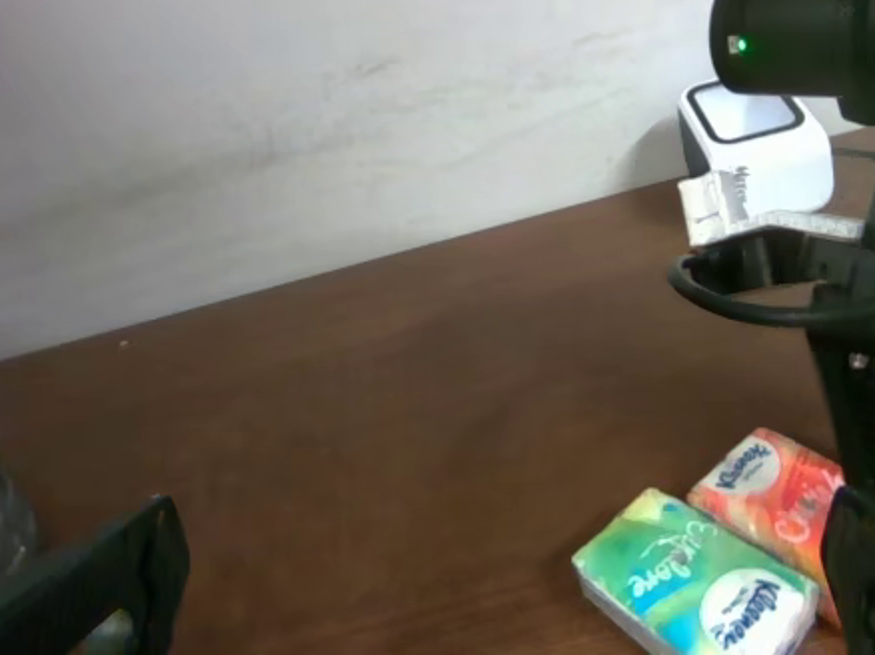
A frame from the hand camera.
- from the fingertips, is the orange tissue pack seen at (x=768, y=492) under 90 millimetres away
- no
